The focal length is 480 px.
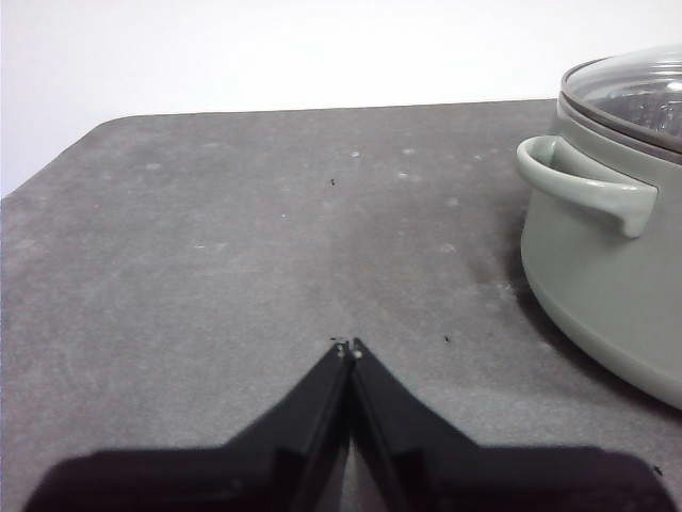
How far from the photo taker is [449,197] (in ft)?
1.558

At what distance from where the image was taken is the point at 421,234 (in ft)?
1.370

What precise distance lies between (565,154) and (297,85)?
566mm

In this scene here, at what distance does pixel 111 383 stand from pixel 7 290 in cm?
15.0

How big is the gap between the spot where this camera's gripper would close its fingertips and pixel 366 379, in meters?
0.029

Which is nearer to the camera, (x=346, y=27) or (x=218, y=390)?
(x=218, y=390)

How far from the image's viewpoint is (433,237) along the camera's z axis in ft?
1.351

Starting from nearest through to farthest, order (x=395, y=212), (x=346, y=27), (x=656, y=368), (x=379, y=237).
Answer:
(x=656, y=368)
(x=379, y=237)
(x=395, y=212)
(x=346, y=27)

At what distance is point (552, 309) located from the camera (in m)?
0.283

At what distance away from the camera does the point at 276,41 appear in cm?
70.6

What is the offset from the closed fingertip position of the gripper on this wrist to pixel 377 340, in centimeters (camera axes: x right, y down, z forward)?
(1.8, 2.6, 17.4)

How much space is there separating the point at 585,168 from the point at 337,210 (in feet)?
0.846

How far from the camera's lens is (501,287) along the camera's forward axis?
349 mm

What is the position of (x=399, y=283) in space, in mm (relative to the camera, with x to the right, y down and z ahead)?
(37, 20, 357)

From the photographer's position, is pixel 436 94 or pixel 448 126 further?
pixel 436 94

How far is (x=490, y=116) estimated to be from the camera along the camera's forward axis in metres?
0.685

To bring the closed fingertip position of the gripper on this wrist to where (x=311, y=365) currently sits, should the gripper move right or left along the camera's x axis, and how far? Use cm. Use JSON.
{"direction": "left", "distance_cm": 2.2}

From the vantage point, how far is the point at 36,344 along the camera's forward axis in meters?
0.312

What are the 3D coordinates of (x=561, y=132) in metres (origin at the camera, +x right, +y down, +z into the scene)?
(0.115, -0.067, 0.263)

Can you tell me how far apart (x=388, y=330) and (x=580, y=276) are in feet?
0.389

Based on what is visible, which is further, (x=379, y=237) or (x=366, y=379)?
(x=379, y=237)

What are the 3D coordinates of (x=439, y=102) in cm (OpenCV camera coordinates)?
(14.3, -24.2, 76.4)

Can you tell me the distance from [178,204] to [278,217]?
0.108 meters

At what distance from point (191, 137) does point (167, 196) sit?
0.639 feet

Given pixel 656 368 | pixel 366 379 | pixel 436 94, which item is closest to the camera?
pixel 366 379

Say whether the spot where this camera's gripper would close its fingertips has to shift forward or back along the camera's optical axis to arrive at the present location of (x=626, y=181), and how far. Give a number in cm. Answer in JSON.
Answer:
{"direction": "forward", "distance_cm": 8.1}

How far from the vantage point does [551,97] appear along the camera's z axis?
77.6 centimetres
